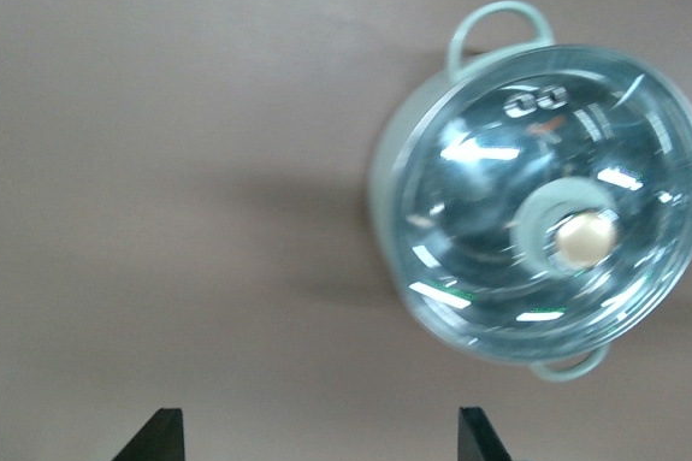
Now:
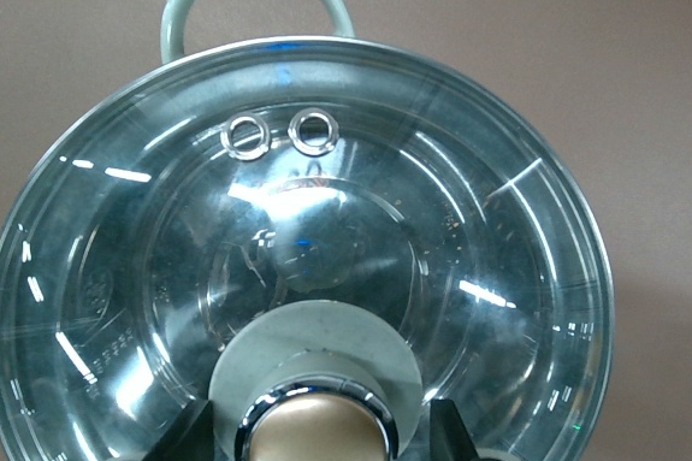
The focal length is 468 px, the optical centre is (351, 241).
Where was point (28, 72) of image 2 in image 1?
[303, 85]
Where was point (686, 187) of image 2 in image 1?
out of view
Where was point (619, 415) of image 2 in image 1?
out of view
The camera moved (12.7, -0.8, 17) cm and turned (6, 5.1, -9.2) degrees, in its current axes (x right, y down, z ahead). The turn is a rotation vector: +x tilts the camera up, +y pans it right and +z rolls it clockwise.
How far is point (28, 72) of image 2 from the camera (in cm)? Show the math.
In image 1: (303, 85)
Lens distortion: small
Corrected for the turn = (303, 85) rotated by (-6, -5.1, 9.2) degrees = (284, 127)
Disparity in x = 284 − 28 = 256 px
Pixels from centre = 284 − 351 = -67 px
Depth = (focal length × move right − pixels from centre × move ahead) / disparity = (468 × 12.7 − (-67) × 17) / 256 = (5943.6 − (-1139)) / 256 = 7082.6 / 256 = 27.7 cm
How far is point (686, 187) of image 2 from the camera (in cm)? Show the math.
In image 1: out of view, so can't triangulate
Estimated depth ≈ 32.9 cm
